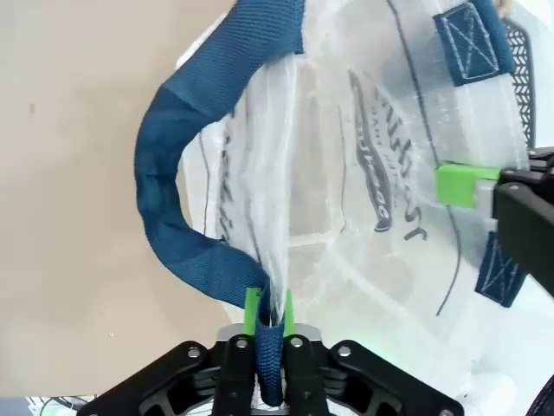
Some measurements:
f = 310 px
Give the depth of the point at (111, 334) relative to the camera. (in centimetres) Format: JSON
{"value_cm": 36.8}
Check which of the point at (15, 172) and the point at (74, 260) is farther from the camera. Format: JSON
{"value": "point at (74, 260)"}
Checking: how far is the point at (108, 141) from my camera right now, in centimetres? Format: JSON
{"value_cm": 31.0}
What depth does the camera see the point at (86, 104) at, in centimetres? Format: JSON
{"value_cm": 28.6}
How far off is the point at (132, 88) from whoever took this picture, in centimetres? Format: JSON
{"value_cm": 30.3}
Would you say the point at (48, 394) lies more than 20 centimeters from where the camera is? Format: JSON
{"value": true}
What distance is there between the point at (74, 260) and the point at (86, 104), in centimetres? Format: JSON
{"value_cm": 18.7}
